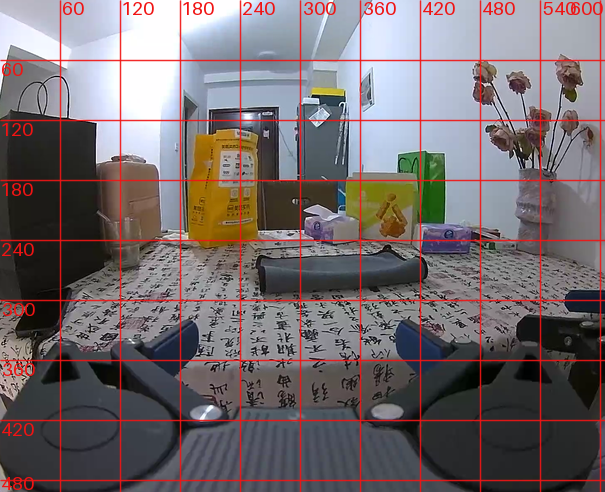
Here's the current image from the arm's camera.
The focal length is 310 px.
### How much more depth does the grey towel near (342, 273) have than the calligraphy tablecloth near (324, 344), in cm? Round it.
17

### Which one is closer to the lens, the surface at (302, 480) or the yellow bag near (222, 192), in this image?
surface at (302, 480)

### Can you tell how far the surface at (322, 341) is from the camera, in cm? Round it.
33

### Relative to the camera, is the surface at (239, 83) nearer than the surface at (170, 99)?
no

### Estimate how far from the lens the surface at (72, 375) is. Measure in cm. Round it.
7

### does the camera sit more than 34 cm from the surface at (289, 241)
yes

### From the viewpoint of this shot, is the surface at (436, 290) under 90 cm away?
yes

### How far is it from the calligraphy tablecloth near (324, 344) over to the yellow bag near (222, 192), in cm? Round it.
55

